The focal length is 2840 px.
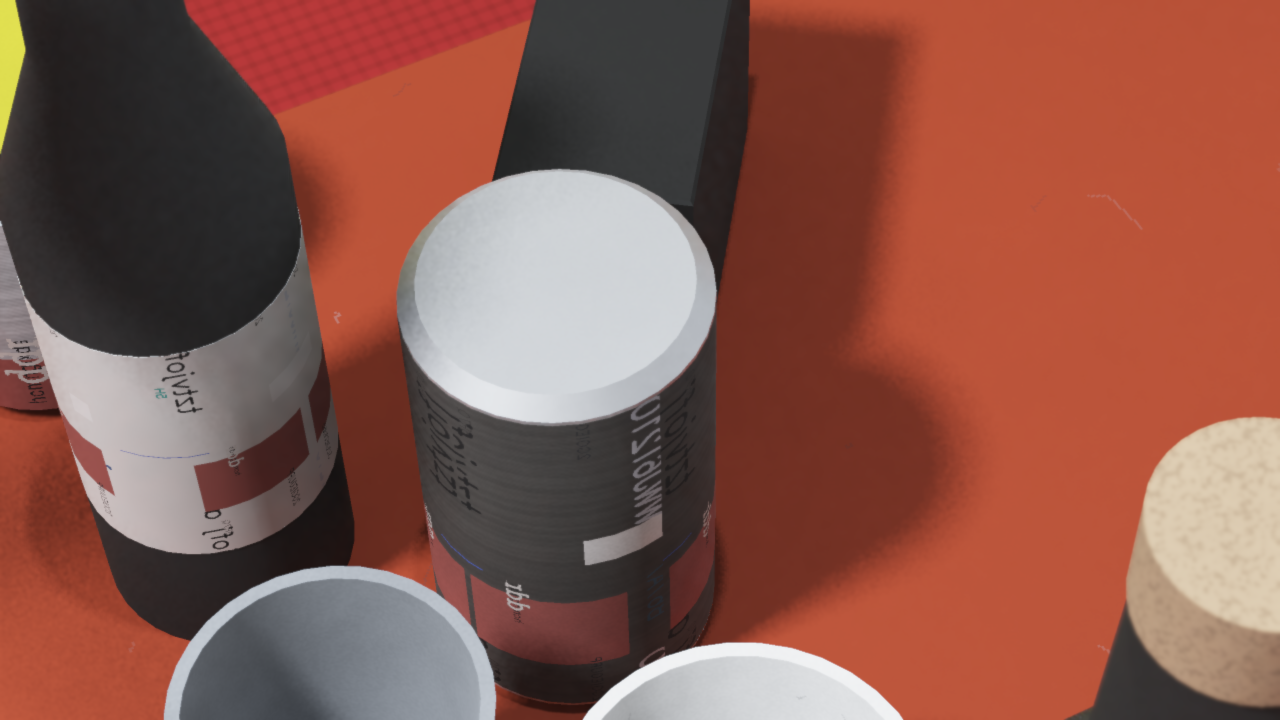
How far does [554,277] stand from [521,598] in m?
0.080

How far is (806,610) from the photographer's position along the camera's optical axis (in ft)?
2.220

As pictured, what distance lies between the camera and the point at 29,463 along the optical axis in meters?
0.706

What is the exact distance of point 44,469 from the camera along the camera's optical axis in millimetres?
705

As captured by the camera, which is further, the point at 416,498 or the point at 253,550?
the point at 416,498

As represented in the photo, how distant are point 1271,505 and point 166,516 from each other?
0.347 metres

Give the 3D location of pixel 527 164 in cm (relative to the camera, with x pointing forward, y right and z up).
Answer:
(64.3, -2.5, 4.4)

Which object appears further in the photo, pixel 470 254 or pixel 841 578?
pixel 841 578

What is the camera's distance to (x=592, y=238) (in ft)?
1.931

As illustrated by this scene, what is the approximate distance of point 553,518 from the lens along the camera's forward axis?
0.594 m

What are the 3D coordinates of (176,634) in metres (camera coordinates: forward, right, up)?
(0.674, -0.110, -0.065)

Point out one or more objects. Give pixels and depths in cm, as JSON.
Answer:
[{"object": "can", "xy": [565, 425], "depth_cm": 56.7}]

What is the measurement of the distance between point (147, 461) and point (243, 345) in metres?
0.042

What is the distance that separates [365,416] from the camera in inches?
28.05

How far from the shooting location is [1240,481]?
13.22 inches

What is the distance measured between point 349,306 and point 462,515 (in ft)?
0.456

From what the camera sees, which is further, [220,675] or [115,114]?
[220,675]

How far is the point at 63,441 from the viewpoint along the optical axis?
709 millimetres
